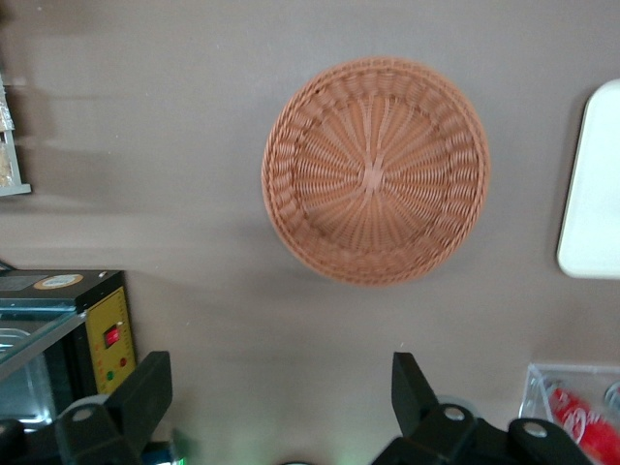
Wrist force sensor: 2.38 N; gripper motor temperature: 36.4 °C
what in-plane offset gets the end effector aligned with the basket at x=375, y=183 in the wrist cam view
Measure in cm. Right by 10.2 centimeters, then up by 6.6 centimeters
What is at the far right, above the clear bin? It is a white, flat object with rounded corners.
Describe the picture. A round woven basket sits on a grey surface, with a black and yellow machine at the left, a white flat object at the right, a clear bin holding a red can at the lower right, and black gripper parts along the bottom.
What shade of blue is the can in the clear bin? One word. Red
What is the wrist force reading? The wrist force reading is 2.38 N.
